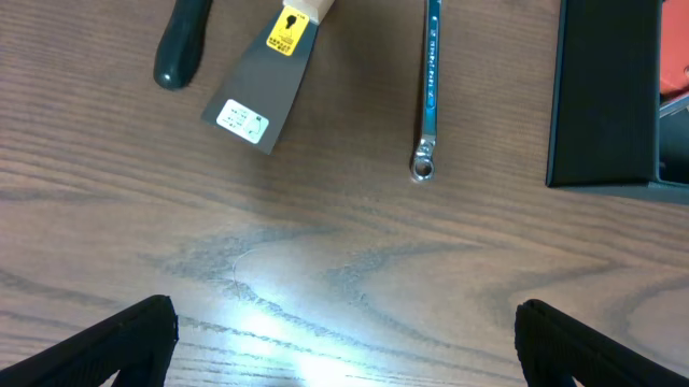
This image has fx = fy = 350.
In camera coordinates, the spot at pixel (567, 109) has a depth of 24.5 cm.
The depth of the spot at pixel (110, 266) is 22.2 cm.
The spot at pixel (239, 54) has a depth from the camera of 23.4 cm.
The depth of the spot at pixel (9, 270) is 21.6 cm.
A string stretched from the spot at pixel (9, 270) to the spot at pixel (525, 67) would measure 37.3 cm.
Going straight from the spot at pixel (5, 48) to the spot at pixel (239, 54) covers 14.3 cm.
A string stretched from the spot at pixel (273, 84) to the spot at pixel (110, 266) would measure 15.8 cm.
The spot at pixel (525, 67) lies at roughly 25.7 cm from the camera.
